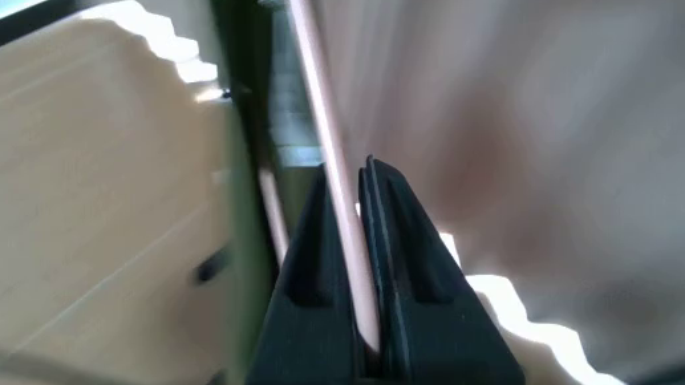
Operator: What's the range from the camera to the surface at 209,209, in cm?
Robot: 117.5 cm.
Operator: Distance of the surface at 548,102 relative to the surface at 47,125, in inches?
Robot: 54.8 in.
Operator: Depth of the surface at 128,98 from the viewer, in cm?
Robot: 136.4 cm.
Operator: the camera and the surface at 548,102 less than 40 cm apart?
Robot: No.
